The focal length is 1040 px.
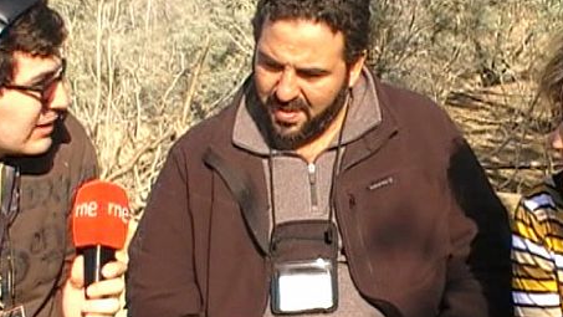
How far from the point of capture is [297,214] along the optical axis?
3.19 meters

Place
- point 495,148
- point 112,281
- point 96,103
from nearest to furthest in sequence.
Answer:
point 112,281 < point 96,103 < point 495,148

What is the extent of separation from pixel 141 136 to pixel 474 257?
442 centimetres

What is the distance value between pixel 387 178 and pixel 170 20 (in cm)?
609

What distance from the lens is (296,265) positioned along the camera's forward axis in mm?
3120

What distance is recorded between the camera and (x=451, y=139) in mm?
3319

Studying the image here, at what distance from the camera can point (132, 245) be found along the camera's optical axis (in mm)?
3322

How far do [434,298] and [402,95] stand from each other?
2.21 feet

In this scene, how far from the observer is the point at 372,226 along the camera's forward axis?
3165mm

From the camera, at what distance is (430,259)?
3.22 m

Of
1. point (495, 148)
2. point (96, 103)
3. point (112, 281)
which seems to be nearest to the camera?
point (112, 281)

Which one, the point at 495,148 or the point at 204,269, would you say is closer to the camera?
the point at 204,269

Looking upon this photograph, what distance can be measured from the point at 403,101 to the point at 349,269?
596 mm

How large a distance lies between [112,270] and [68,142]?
0.56m

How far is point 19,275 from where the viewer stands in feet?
10.6

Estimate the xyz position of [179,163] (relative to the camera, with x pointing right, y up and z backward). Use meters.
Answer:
(-0.32, -0.02, -3.27)

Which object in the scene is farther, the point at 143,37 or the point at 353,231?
the point at 143,37

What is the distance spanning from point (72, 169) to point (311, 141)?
0.78m

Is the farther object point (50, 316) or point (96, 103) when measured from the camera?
point (96, 103)

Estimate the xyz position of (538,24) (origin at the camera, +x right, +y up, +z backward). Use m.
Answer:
(1.96, 1.02, -7.85)

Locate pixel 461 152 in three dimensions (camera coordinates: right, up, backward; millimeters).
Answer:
(576, 20, -3302)

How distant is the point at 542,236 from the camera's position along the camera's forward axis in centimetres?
272

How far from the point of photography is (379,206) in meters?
3.18
